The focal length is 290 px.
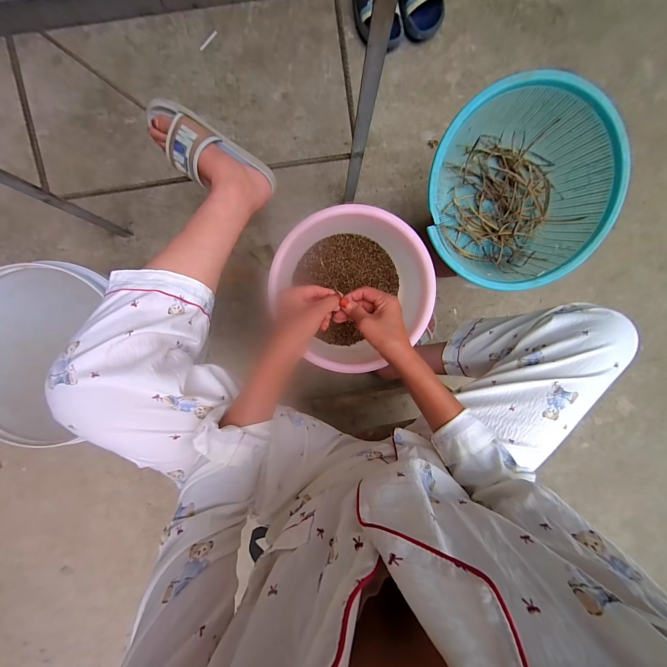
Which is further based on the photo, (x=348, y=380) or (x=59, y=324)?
(x=348, y=380)

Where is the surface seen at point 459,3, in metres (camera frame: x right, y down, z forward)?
(0.330, -0.865, 0.755)

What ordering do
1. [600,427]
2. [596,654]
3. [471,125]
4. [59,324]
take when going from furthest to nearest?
[600,427] > [59,324] > [471,125] > [596,654]

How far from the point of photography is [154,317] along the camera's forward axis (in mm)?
378

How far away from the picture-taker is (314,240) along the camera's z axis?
541mm

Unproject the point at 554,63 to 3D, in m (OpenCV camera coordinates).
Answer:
(0.593, -0.728, 0.776)

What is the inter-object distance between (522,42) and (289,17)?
0.622 metres

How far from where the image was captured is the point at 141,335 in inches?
13.77

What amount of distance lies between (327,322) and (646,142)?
3.514ft

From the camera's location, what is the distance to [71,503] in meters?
0.836

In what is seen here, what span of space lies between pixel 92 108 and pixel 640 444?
1836 mm

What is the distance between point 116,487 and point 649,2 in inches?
77.36

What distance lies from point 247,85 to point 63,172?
0.542 m

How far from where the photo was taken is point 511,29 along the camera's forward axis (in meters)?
0.766

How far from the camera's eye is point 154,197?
2.575ft

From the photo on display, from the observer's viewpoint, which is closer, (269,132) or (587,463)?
(269,132)

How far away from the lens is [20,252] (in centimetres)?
78.4

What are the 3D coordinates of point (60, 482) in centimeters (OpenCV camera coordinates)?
(-78.4, 42.9, 82.8)

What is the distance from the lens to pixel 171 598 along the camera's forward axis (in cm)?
23.3

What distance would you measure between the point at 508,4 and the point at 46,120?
1256 mm

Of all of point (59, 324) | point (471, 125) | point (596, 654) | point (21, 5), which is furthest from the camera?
point (59, 324)

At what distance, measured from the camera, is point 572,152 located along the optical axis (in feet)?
1.715

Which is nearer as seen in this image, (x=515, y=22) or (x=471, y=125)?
(x=471, y=125)
